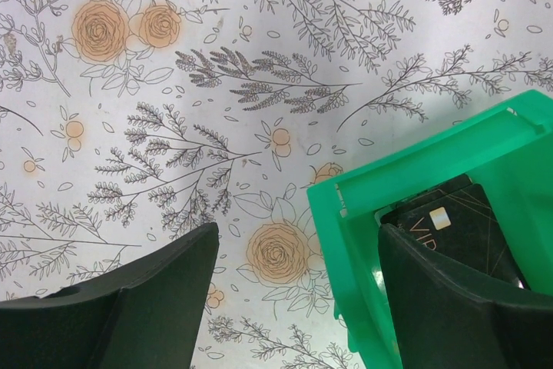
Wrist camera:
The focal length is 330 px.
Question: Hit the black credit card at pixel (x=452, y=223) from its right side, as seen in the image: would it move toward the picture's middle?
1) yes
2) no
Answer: 1

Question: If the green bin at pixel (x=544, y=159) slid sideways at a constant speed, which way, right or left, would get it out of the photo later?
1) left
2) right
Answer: 1

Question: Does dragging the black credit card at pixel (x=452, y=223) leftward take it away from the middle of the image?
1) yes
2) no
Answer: 2

